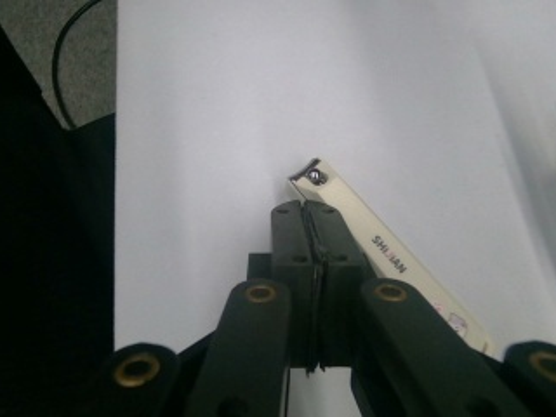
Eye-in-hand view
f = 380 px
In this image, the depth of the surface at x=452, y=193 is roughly 0.115 m.
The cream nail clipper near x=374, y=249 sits 0.093 m from the camera.
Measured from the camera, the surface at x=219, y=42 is 0.133 m away.
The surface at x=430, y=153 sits 0.119 m from the camera.
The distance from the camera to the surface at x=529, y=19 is 0.135 m.
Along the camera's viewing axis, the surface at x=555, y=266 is 0.109 m out.
